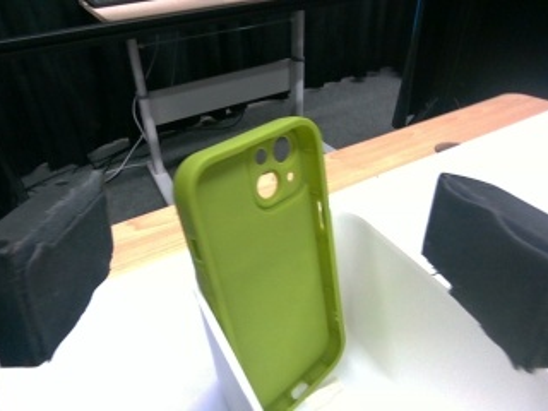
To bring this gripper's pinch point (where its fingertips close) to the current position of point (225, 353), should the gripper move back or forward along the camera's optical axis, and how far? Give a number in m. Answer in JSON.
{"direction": "forward", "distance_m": 0.029}

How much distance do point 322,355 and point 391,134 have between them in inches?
15.23

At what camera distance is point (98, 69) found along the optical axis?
1738mm

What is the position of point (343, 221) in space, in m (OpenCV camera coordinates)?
(0.037, 0.009, 0.207)

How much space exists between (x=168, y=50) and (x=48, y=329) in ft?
6.316

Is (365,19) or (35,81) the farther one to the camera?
(365,19)

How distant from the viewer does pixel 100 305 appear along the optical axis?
281mm

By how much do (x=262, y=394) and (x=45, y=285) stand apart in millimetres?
166

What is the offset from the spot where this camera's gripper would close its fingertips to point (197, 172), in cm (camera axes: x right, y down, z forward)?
(-2.3, -0.8, 2.5)

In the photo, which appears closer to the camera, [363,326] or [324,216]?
[324,216]

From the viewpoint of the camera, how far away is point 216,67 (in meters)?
1.988

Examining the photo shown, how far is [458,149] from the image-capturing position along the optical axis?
45.9 cm

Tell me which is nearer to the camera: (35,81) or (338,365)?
(338,365)

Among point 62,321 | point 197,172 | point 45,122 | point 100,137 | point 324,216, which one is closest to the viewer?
point 62,321

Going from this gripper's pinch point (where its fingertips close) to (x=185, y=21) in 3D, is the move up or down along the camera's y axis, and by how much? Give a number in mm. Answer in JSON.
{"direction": "up", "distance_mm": 462}

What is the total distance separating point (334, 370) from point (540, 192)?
29.4cm

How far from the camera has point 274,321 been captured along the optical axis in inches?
7.67

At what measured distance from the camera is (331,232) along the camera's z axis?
0.198m

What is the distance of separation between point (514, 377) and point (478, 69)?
1564 mm

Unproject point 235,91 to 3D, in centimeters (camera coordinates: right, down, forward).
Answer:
(-18.7, -54.1, 175.8)

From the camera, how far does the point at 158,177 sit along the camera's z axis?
1.670m

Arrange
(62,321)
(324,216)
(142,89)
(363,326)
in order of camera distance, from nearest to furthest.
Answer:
1. (62,321)
2. (324,216)
3. (363,326)
4. (142,89)

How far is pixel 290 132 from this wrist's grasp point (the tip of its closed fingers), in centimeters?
7.0

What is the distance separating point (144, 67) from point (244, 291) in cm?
178.1

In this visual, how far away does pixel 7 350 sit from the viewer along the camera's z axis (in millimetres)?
62

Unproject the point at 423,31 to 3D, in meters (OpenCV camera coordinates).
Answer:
(0.530, -0.620, 1.367)

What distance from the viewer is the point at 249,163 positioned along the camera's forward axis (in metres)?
0.158
